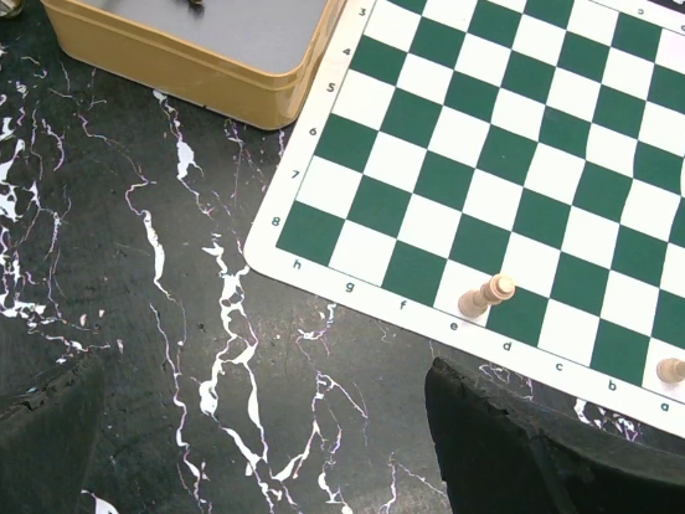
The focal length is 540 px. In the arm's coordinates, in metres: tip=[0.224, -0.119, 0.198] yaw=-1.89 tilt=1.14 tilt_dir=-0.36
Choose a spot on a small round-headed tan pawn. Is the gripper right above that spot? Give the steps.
Small round-headed tan pawn: at (495, 292)
Where the gripper would land: (239, 412)
Gap right in the image ≈ 0.147 m
Gap up in the image ≈ 0.066 m
Image right, in the arm's axes = (cos(yaw), sin(yaw)) = (cos(-1.89), sin(-1.89)) = (-0.314, -0.949)
Image up, in the arm's axes = (-sin(yaw), cos(yaw)) = (0.949, -0.314)
Move = gap right × image right + gap up × image up = 0.147 × (-0.314, -0.949) + 0.066 × (0.949, -0.314) = (0.016, -0.160) m
New position = tip + move = (0.224, -0.119) + (0.016, -0.160) = (0.240, -0.279) m
Length of the move = √(0.016² + (-0.160)²) = 0.161 m
Lined up (within 0.02 m)? 0.161 ≥ 0.02, so no
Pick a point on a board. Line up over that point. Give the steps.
Board: at (524, 143)
Where the gripper would land: (239, 412)
Gap right in the image ≈ 0.204 m
Gap up in the image ≈ 0.192 m
Image right, in the arm's axes = (cos(yaw), sin(yaw)) = (cos(-1.89), sin(-1.89)) = (-0.314, -0.949)
Image up, in the arm's axes = (-sin(yaw), cos(yaw)) = (0.949, -0.314)
Move = gap right × image right + gap up × image up = 0.204 × (-0.314, -0.949) + 0.192 × (0.949, -0.314) = (0.118, -0.254) m
New position = tip + move = (0.224, -0.119) + (0.118, -0.254) = (0.342, -0.373) m
Length of the move = √(0.118² + (-0.254)²) = 0.280 m
Lined up before the move (within 0.02 m)? 0.280 ≥ 0.02, so no
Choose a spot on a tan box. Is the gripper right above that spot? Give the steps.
Tan box: at (240, 37)
Where the gripper would land: (239, 412)
Gap right in the image ≈ -0.003 m
Gap up in the image ≈ 0.268 m
Image right, in the arm's axes = (cos(yaw), sin(yaw)) = (cos(-1.89), sin(-1.89)) = (-0.314, -0.949)
Image up, in the arm's axes = (-sin(yaw), cos(yaw)) = (0.949, -0.314)
Move = gap right × image right + gap up × image up = -0.003 × (-0.314, -0.949) + 0.268 × (0.949, -0.314) = (0.255, -0.081) m
New position = tip + move = (0.224, -0.119) + (0.255, -0.081) = (0.479, -0.200) m
Length of the move = √(0.255² + (-0.081)²) = 0.268 m
Lined up (within 0.02 m)? 0.268 ≥ 0.02, so no
